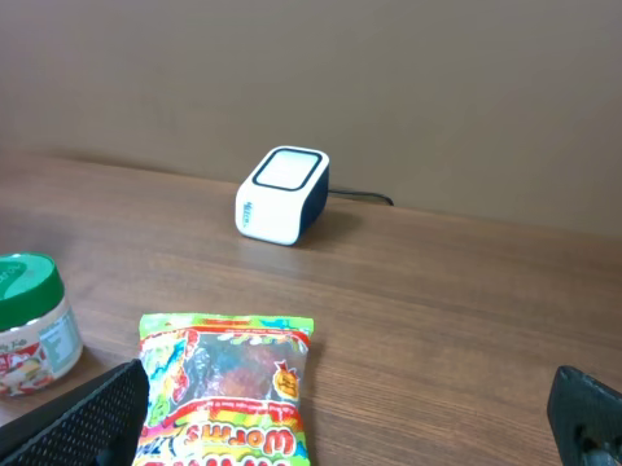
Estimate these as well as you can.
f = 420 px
For the fingertips to be even with the white barcode scanner, the arm must advance sixteen inches.
The distance from the camera to the green-lidded jar is eleven inches.
Ignoring sideways offset, the candy bag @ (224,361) is ahead of the fingertips along the gripper's axis by six inches.
The lateral move that lines the hand up with the white barcode scanner is three inches to the left.
